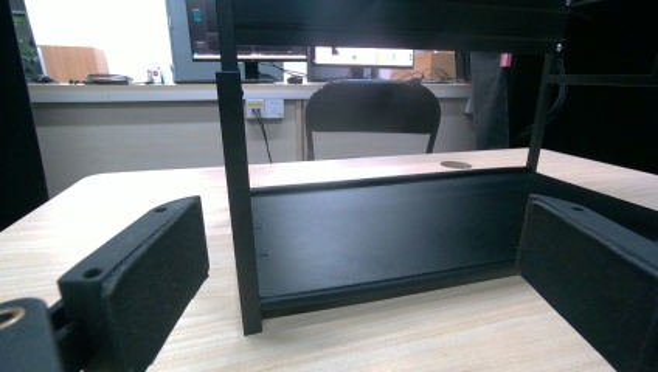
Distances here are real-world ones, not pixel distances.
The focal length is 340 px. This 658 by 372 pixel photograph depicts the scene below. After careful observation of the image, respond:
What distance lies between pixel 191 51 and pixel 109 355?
1.943 metres

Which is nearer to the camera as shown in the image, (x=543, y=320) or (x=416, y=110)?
(x=543, y=320)

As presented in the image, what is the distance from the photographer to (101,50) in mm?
3309

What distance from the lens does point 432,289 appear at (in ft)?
0.819

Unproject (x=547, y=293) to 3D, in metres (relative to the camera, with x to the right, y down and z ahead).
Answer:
(0.053, 0.026, 0.081)

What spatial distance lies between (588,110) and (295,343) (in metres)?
1.580

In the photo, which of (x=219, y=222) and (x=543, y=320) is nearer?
(x=543, y=320)

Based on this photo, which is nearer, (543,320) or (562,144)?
(543,320)

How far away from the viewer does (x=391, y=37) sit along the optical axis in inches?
12.72

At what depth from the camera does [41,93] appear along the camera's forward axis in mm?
1294

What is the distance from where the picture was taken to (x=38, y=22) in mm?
3160

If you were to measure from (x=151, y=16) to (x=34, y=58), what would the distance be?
1.159 metres

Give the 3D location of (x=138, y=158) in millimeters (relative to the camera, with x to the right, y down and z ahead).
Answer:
(-828, -122, 1464)

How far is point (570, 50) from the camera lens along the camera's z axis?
134.8cm

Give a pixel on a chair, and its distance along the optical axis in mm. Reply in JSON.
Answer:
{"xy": [373, 117], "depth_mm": 1146}

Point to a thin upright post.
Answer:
(235, 200)

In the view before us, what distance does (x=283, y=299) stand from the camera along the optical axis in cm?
21.9

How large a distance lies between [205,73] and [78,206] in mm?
1580

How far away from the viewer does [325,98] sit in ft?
3.711
